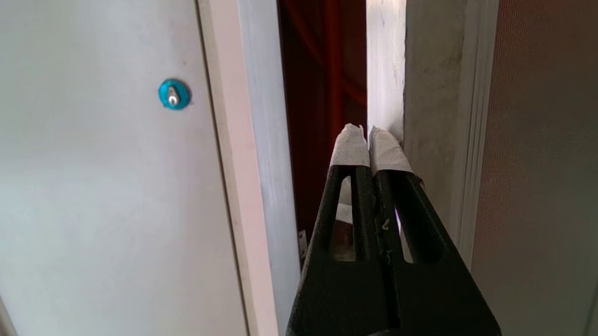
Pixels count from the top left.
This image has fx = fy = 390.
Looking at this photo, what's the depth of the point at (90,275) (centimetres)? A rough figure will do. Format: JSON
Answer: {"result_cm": 82}
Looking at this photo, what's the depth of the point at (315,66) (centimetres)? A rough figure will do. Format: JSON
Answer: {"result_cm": 51}
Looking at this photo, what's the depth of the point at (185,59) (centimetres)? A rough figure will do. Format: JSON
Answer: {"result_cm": 64}
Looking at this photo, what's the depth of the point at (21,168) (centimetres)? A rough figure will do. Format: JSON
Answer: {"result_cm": 74}
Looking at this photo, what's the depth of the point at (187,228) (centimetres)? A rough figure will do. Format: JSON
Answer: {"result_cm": 76}
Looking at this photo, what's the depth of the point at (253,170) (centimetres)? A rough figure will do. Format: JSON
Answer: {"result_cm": 67}
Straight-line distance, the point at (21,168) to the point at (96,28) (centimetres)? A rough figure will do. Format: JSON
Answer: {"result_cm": 30}
